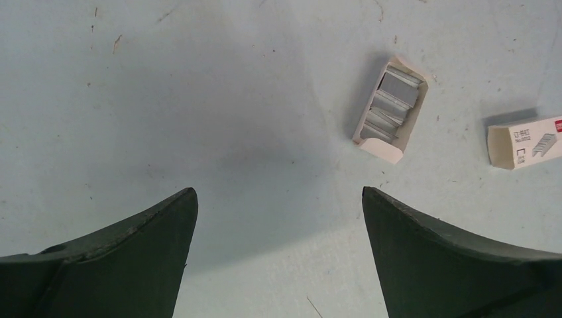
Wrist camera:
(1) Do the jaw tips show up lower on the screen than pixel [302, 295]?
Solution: no
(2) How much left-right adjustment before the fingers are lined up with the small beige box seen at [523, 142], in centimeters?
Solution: 16.8 to the right
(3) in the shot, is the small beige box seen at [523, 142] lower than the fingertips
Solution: no
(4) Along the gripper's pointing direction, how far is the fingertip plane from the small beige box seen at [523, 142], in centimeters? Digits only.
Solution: 5.1
